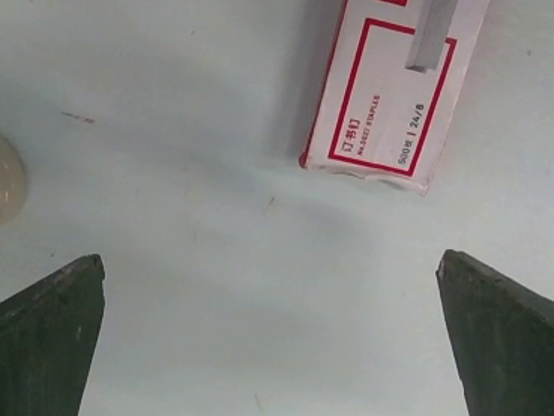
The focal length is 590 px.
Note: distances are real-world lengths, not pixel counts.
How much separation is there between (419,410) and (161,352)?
0.323ft

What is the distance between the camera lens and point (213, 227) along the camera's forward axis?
0.20 meters

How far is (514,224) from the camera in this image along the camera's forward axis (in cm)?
19.2

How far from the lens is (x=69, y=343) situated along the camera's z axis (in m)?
0.12

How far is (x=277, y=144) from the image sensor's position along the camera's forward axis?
0.18 meters

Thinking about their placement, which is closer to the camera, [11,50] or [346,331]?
[11,50]

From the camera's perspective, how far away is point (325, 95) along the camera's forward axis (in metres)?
0.17

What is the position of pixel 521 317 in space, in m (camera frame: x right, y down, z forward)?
(0.041, 0.018, 0.099)

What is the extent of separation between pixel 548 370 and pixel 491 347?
0.03 metres

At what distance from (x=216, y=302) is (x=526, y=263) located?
10.6cm

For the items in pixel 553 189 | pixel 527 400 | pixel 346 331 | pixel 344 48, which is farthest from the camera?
pixel 346 331

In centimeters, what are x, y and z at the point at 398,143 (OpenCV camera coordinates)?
(3.6, -1.9, 17.4)

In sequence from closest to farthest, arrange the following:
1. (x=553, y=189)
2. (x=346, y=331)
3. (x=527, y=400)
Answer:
1. (x=527, y=400)
2. (x=553, y=189)
3. (x=346, y=331)

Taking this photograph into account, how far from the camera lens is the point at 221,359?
21.4 centimetres

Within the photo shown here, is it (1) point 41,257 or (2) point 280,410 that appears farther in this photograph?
(2) point 280,410

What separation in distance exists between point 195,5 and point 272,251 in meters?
0.08

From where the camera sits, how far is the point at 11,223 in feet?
0.64

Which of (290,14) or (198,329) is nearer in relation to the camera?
(290,14)

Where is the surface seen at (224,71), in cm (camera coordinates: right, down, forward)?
(-1.6, -4.1, 17.5)

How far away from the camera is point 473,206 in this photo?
0.624 feet

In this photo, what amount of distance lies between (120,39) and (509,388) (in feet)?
0.45

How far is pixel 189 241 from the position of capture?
0.645 feet

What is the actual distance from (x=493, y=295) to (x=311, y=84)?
89mm
